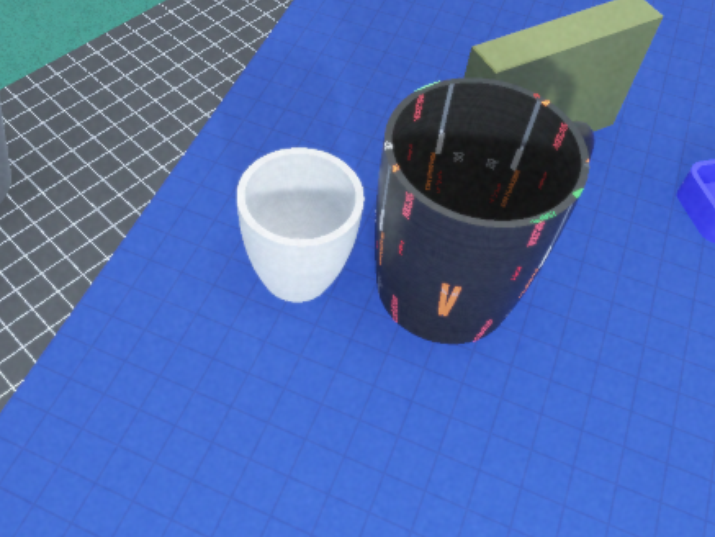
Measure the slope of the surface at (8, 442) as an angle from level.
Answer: about 0°
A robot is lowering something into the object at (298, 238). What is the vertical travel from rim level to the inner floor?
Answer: about 5.6 cm
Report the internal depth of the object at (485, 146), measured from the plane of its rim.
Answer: about 9.6 cm
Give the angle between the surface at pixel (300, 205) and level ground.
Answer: about 79°
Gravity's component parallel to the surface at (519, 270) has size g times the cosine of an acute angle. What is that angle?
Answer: about 3°
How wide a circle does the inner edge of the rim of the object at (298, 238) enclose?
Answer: about 5.0 cm
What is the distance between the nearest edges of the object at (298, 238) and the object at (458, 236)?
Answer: about 0.6 cm
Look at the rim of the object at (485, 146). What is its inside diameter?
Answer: about 7.7 cm
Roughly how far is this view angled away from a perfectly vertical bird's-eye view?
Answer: about 35°
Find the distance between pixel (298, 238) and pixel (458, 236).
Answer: about 12.2 cm
